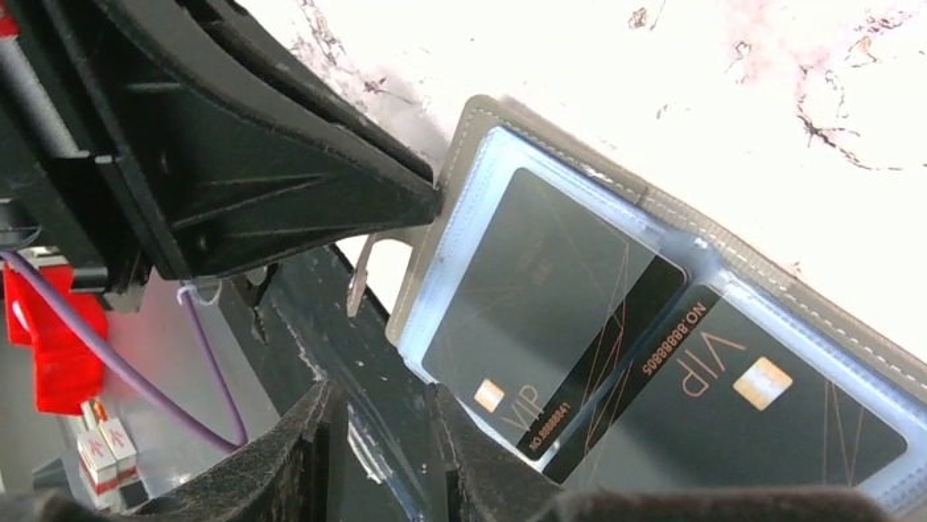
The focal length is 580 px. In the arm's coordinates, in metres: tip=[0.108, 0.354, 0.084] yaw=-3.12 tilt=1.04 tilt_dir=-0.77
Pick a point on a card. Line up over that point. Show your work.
Card: at (542, 296)
Spot straight below the gripper: (517, 356)
Gap right in the picture ≈ 0.009 m
Gap up in the picture ≈ 0.021 m
Picture right, in the arm's axes = (cos(yaw), sin(yaw)) = (cos(-3.12), sin(-3.12)) = (-1.000, -0.022)
Picture up, in the arm's axes = (-sin(yaw), cos(yaw)) = (0.022, -1.000)
Move = gap right × picture right + gap up × picture up = 0.009 × (-1.000, -0.022) + 0.021 × (0.022, -1.000) = (-0.009, -0.021) m
New position = tip + move = (0.108, 0.354) + (-0.009, -0.021) = (0.099, 0.333) m
Length of the move = √((-0.009)² + (-0.021)²) = 0.023 m
Lined up already (within 0.02 m)? 0.023 ≥ 0.02, so no
